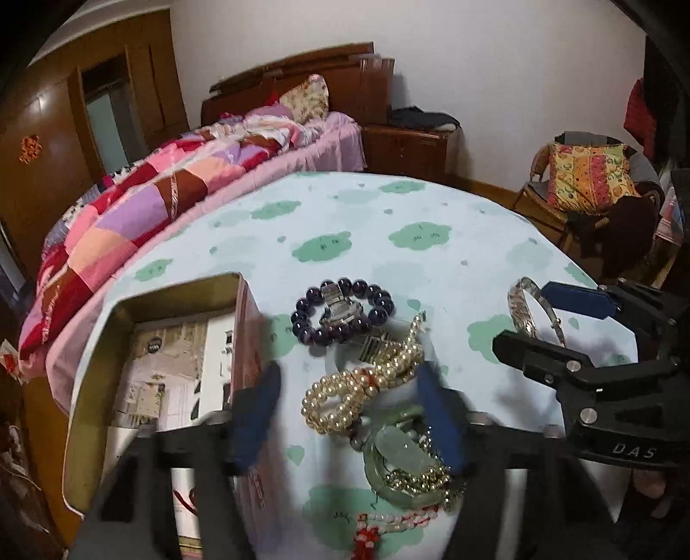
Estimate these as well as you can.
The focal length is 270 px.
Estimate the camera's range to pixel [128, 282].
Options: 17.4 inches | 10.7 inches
10.7 inches
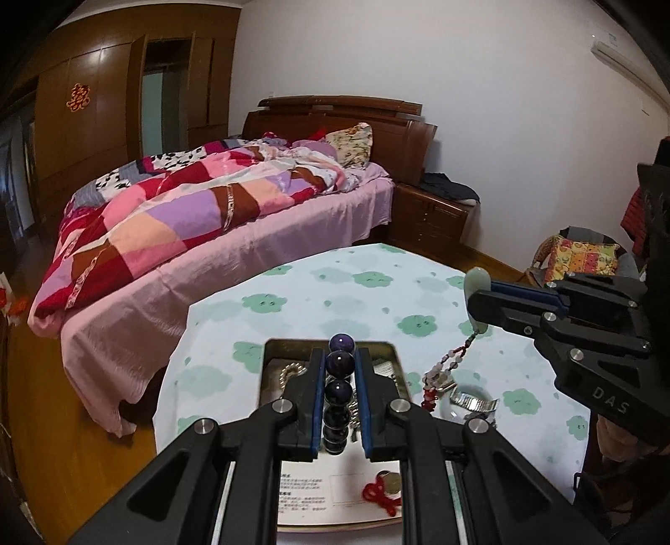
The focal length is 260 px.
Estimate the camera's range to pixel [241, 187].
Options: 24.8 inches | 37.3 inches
37.3 inches
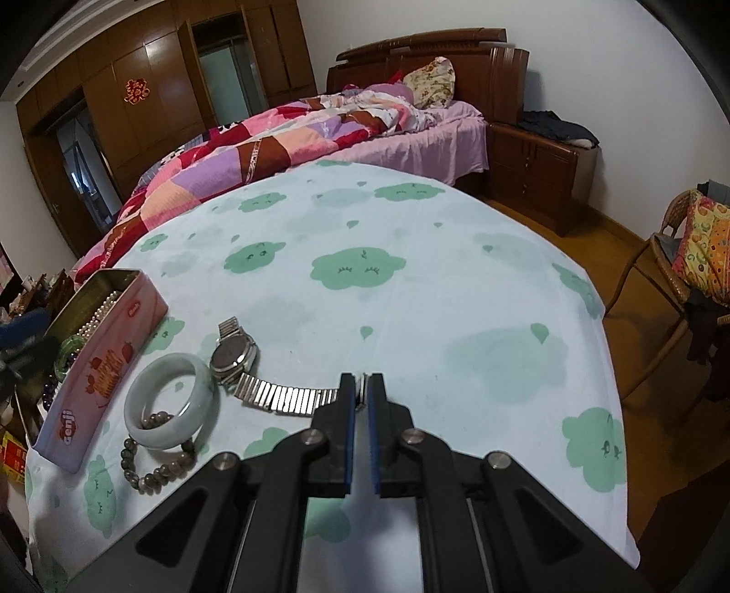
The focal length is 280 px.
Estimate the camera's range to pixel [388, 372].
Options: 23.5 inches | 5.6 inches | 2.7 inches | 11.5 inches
5.6 inches
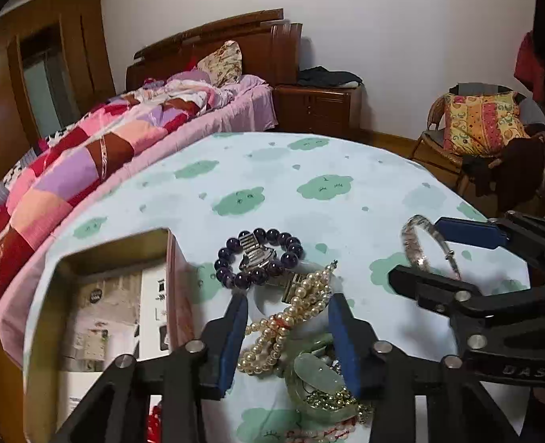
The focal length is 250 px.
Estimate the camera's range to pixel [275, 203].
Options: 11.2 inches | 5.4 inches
11.2 inches
